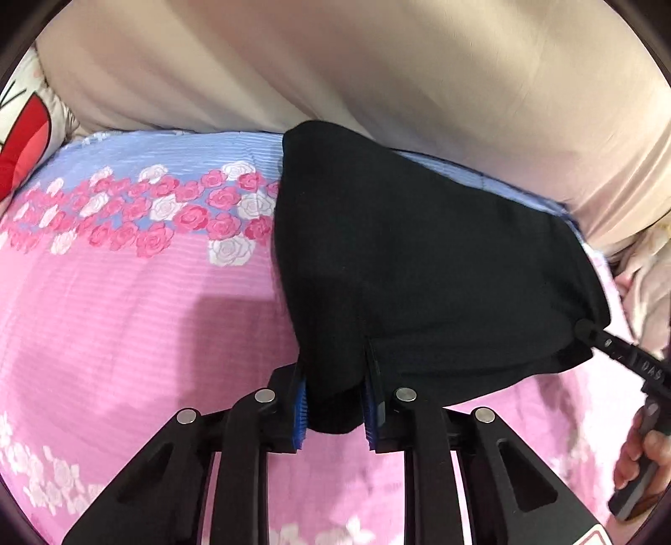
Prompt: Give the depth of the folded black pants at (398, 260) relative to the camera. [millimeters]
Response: Seen from the camera, the folded black pants at (398, 260) lies at a depth of 172 mm.

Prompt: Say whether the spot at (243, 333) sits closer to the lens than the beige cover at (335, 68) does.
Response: Yes

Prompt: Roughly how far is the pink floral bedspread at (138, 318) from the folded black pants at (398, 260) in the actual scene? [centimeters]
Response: Going straight from the pink floral bedspread at (138, 318) to the folded black pants at (398, 260) covers 18.2 cm.

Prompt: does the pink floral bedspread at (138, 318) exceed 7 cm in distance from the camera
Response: Yes

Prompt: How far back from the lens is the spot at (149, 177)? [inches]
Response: The z-distance from the camera to the spot at (149, 177) is 8.2 in.

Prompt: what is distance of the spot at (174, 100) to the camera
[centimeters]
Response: The spot at (174, 100) appears at a camera distance of 20.7 cm.

